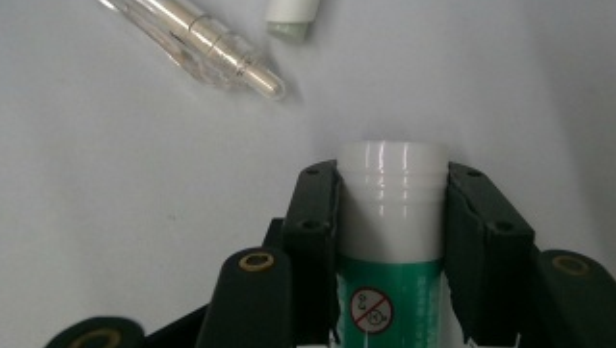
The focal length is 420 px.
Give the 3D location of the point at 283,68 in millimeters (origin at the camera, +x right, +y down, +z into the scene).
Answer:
(-6, -30, 117)

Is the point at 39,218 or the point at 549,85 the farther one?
the point at 39,218

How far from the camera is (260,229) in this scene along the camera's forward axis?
11.9 cm

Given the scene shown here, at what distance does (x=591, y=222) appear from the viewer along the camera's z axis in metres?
0.11

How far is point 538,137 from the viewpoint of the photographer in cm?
10.8

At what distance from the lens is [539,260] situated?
0.06 m

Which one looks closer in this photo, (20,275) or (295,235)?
(295,235)

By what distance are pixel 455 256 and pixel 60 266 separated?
0.11 metres

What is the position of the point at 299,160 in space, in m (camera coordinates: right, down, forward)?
(-0.002, -0.004, 0.117)

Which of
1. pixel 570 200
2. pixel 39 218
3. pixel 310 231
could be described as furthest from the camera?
pixel 39 218

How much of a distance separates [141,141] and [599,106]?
0.416ft

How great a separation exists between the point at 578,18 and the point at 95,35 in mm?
135

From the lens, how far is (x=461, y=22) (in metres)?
0.11

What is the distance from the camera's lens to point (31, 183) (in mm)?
127

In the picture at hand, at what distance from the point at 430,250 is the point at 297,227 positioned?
2.6 centimetres

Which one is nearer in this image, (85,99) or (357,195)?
(357,195)

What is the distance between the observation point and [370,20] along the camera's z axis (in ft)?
0.37

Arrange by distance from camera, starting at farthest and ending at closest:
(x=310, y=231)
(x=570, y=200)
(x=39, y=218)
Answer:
1. (x=39, y=218)
2. (x=570, y=200)
3. (x=310, y=231)

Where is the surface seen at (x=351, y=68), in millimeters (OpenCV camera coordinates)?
(12, -29, 114)

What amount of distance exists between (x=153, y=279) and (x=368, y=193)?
0.248 feet

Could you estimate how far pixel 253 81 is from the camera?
0.367 ft

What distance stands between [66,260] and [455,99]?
0.12m

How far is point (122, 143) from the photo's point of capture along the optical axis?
0.405ft
